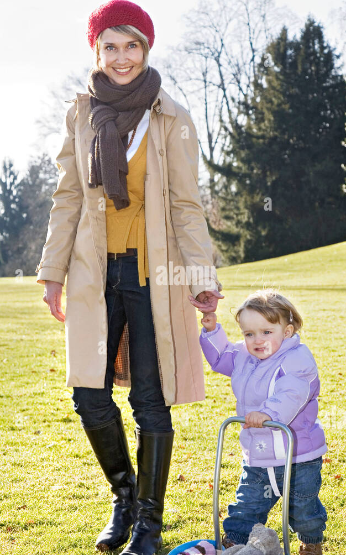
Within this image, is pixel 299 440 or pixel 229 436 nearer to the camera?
pixel 299 440

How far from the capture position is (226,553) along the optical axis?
9.54 ft

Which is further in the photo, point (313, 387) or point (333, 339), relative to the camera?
point (333, 339)

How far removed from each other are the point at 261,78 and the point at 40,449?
32.0 m

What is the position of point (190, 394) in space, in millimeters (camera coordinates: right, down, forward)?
(84, 561, 3537)

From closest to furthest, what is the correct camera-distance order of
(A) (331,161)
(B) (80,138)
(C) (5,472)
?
(B) (80,138), (C) (5,472), (A) (331,161)

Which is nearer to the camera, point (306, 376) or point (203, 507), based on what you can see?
point (306, 376)

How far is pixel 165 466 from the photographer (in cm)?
351

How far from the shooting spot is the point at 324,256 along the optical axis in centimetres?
2591

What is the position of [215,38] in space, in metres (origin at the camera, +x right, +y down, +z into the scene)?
(2.12, -11.93, 37.45)

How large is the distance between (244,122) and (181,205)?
32.9 meters

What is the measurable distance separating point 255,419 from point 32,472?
2474 millimetres

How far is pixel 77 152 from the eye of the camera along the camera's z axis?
354 cm

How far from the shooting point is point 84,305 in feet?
11.3

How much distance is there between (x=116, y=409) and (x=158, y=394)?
252mm

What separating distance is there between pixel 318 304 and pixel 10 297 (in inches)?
438

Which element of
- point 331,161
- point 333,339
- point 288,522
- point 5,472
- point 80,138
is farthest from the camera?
point 331,161

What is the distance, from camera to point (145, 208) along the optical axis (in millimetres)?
3459

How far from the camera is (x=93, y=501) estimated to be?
4.22 metres

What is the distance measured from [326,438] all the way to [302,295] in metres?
12.1

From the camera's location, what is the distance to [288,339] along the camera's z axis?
323 centimetres

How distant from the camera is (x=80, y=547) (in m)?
3.51

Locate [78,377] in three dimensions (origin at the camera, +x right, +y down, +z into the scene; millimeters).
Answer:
(-438, 464, 3414)
